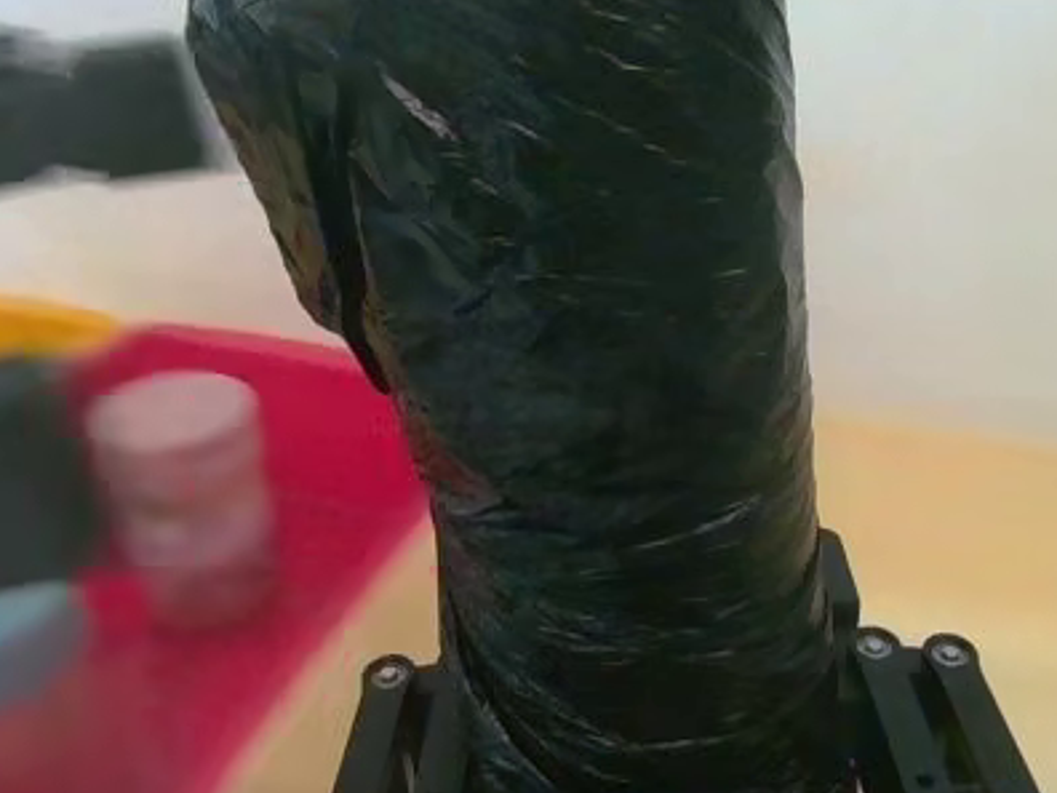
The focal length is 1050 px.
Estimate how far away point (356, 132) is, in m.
0.089
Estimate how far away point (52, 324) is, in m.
0.434
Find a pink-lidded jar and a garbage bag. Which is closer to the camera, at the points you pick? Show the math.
Pink-lidded jar: pixel (180, 452), depth ≈ 33.1 cm
Garbage bag: pixel (495, 65), depth ≈ 8.5 cm
Depths: 8.5 < 33.1
Closer: garbage bag
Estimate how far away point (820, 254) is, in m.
0.407
